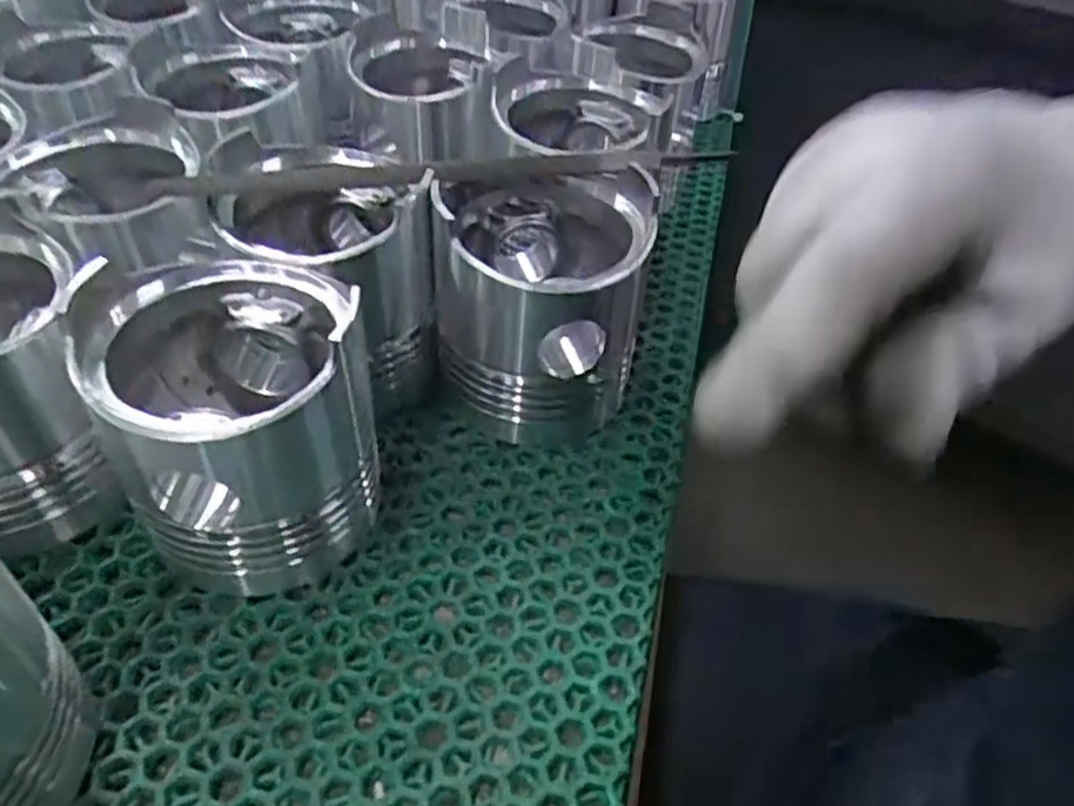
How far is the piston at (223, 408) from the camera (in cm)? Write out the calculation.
Endpoints: (223, 261), (223, 593)
Physical size ≈ 11.4 cm
Size in pixels = 593 − 261 = 332 px
Focal length ≈ 790 px
Distance from the camera = focal length × physical size / size in pixels = 790 × 11.4 / 332 = 27.1 cm
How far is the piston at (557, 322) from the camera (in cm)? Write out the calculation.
Endpoints: (548, 176), (547, 446)
Physical size ≈ 11.2 cm
Size in pixels = √((548 − 547)² + (446 − 176)²) = 270 px
Distance from the camera = focal length × physical size / size in pixels = 790 × 11.2 / 270 = 32.8 cm
